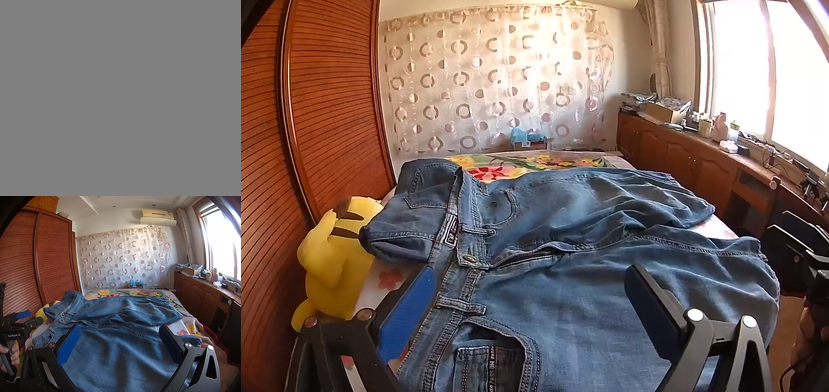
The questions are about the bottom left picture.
**Can you measure the floral bedsheet at (135, 292) to the spot at (86, 235) in feet? Round it.**
6 ft

**How far does the floral bedsheet at (135, 292) lie from the point of view of this shot in feet? Round it.**
4 ft

**hey which is further back, the spot at (110, 342) or the spot at (164, 276)**
The spot at (164, 276)

**Camera-wise, the spot at (173, 241) or the spot at (182, 307), which is closer?**
The spot at (182, 307)

**From where this photo was taken, how far away is the spot at (86, 235) in feet? Round it.**
6 ft

**Depth check: is the spot at (163, 280) in front of the spot at (126, 293) from the camera's point of view? Reply YES or NO.**
NO

